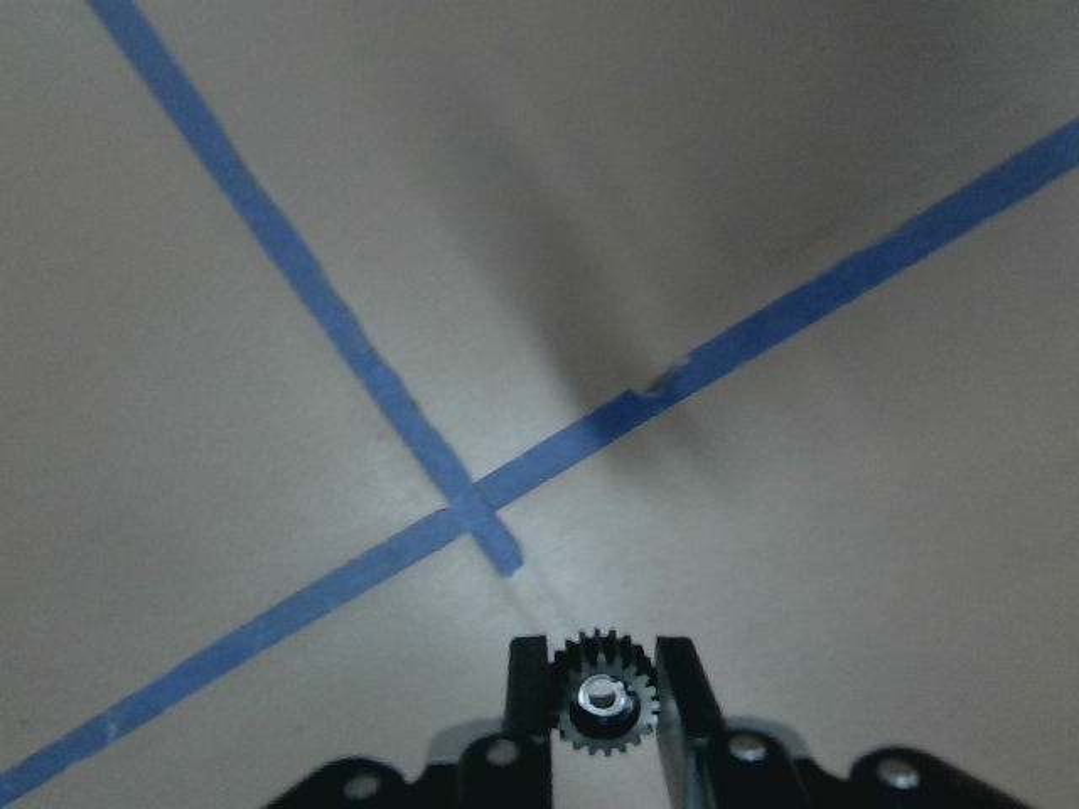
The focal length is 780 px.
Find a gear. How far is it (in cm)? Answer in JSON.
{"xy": [604, 678], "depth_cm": 14.9}
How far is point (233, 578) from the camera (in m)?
0.227
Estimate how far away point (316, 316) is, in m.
0.204
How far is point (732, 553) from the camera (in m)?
0.216
